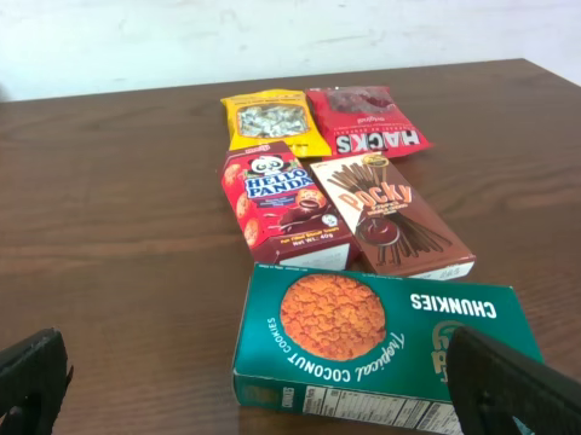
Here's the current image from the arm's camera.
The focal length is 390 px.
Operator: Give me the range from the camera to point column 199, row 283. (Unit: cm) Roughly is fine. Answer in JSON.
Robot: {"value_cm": 30}
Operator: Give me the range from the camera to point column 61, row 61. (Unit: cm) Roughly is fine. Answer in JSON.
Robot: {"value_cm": 52}
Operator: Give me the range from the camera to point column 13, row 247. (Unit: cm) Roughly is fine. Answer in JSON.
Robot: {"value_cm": 31}
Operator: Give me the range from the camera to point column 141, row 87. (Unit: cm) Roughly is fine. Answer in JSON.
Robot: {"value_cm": 57}
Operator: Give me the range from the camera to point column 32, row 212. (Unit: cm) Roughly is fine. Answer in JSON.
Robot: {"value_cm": 35}
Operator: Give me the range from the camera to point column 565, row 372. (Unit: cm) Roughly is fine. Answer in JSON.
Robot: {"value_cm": 26}
